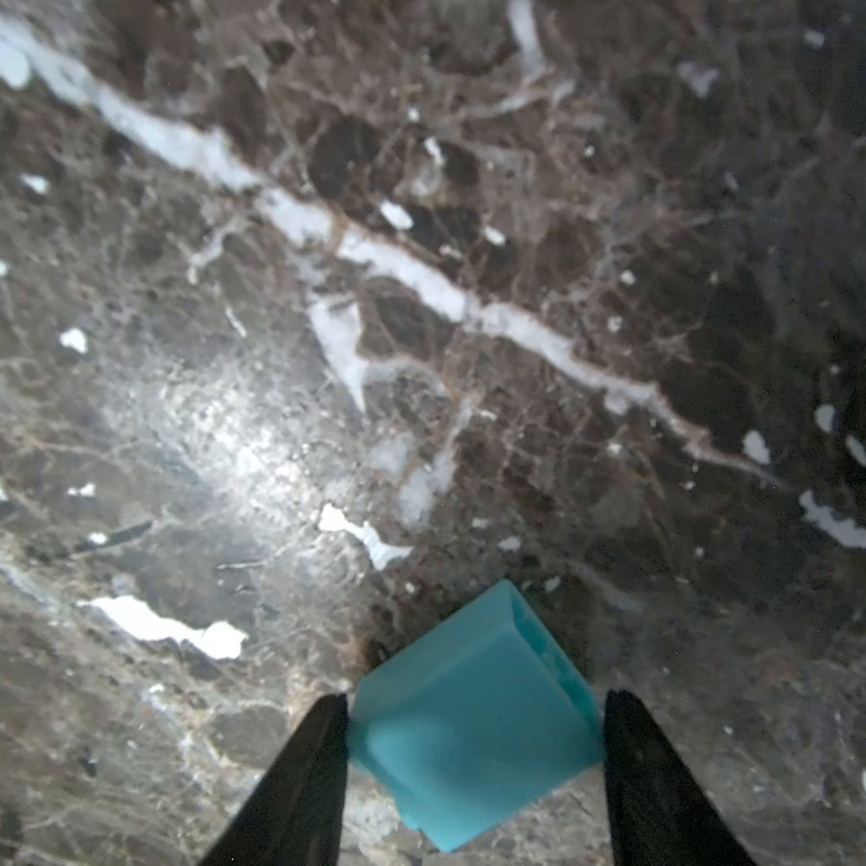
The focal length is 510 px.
Query: What is the lateral distance, with direction, from the gripper tips to the pale blue plastic brick in mm?
Result: right 4 millimeters
Query: depth of the pale blue plastic brick
A. 87 millimeters
B. 126 millimeters
C. 183 millimeters
D. 264 millimeters
Result: A.
